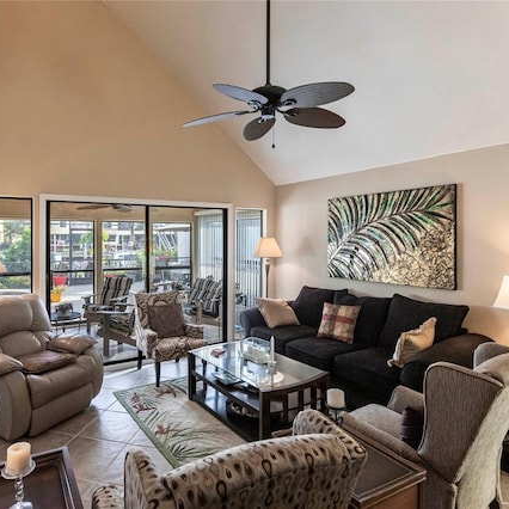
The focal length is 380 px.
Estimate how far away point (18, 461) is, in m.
1.425
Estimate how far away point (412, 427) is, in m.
2.008
